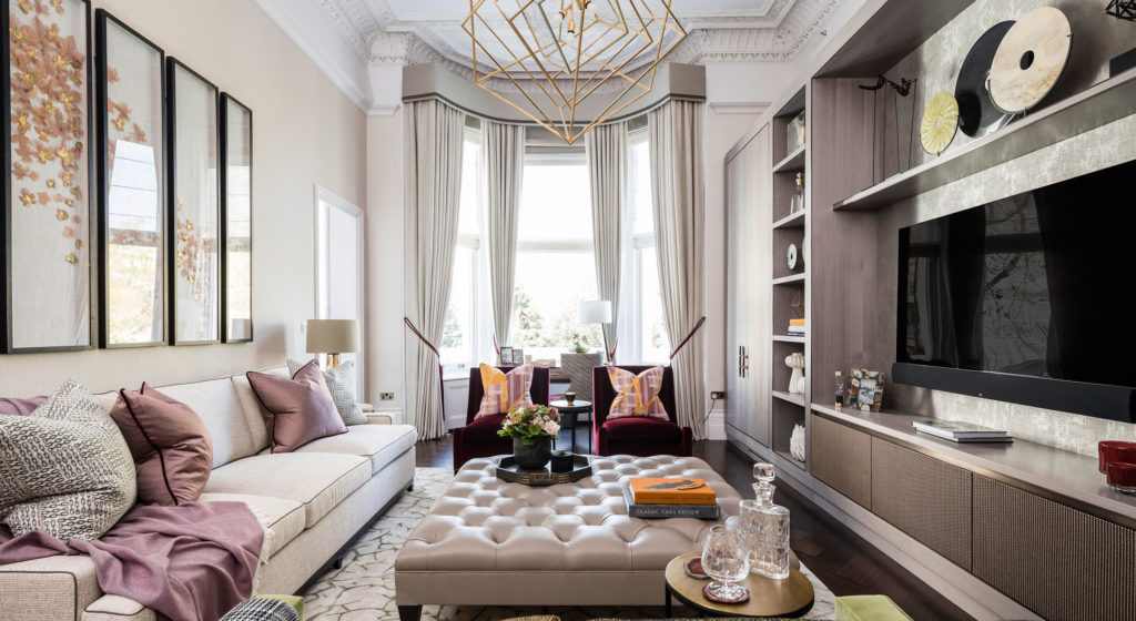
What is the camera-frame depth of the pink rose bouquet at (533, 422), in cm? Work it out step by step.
Opposite edges: (502, 421), (560, 426)
True size across the line of sight ≈ 28.9 cm
Size in the image = √((560 − 502)² + (426 − 421)²) = 58 px
Focal length ≈ 580 px
Depth = focal length × true size ÷ size in the image = 580 × 28.9 ÷ 58 = 289.0 cm
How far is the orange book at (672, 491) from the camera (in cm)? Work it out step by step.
Opposite edges: (629, 489), (713, 490)
True size across the line of sight ≈ 33.2 cm
Size in the image = √((713 − 629)² + (490 − 489)²) = 84 px
Depth = focal length × true size ÷ size in the image = 580 × 33.2 ÷ 84 = 229.2 cm
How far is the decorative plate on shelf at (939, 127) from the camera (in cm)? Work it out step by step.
Opposite edges: (942, 91), (937, 156)
True size across the line of sight ≈ 33.1 cm
Size in the image = √((942 − 937)² + (156 − 91)²) = 65 px
Depth = focal length × true size ÷ size in the image = 580 × 33.1 ÷ 65 = 295.4 cm
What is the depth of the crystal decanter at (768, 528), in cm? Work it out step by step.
Opposite edges: (764, 462), (767, 577)
True size across the line of sight ≈ 31.9 cm
Size in the image = √((767 − 764)² + (577 − 462)²) = 115 px
Depth = focal length × true size ÷ size in the image = 580 × 31.9 ÷ 115 = 160.9 cm
